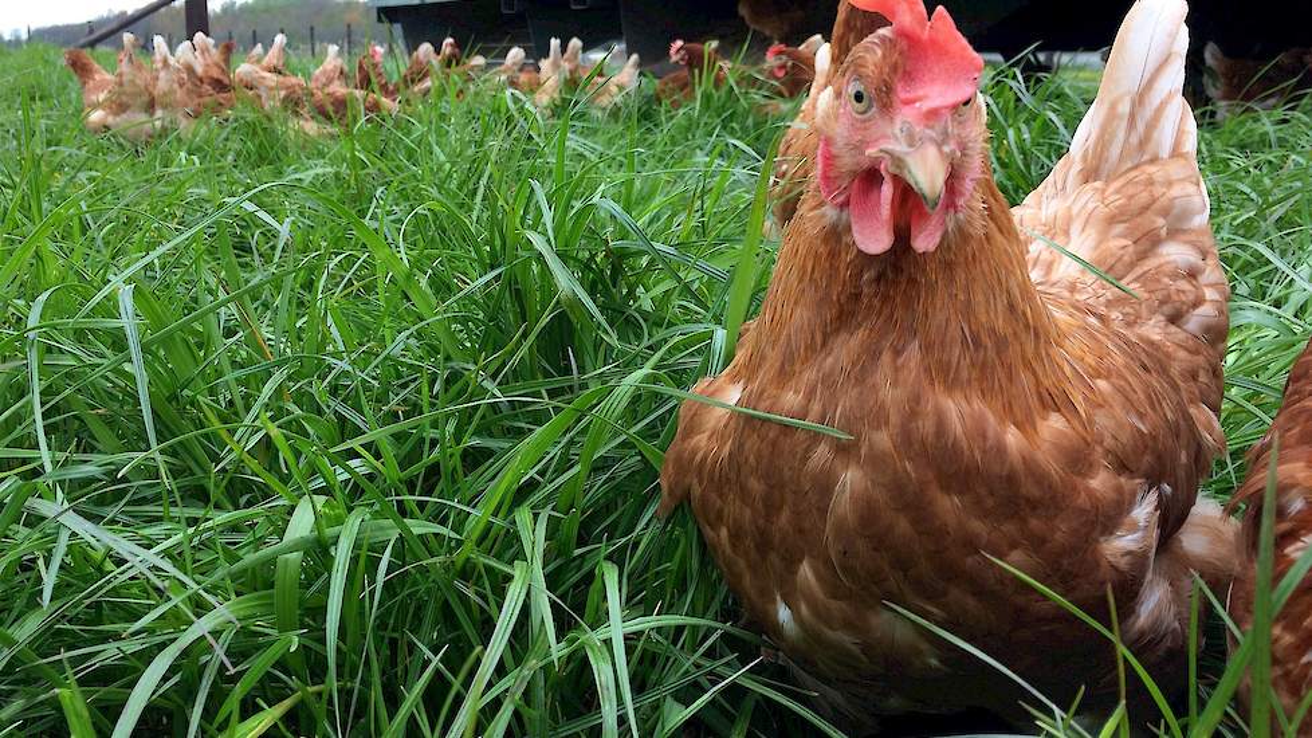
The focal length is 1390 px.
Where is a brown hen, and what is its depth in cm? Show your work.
Position in the image: (117, 93)
Edges: (81, 50), (145, 138)
Size in pixels = sqrt((145 - 81)^2 + (138 - 50)^2) = 109 px
Physical size: about 38.0 cm
Depth = focal length * physical size / size in pixels = 1390 * 38.0 / 109 = 484.6 cm
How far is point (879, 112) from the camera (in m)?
2.241
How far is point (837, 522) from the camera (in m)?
2.335
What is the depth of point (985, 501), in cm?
232.0
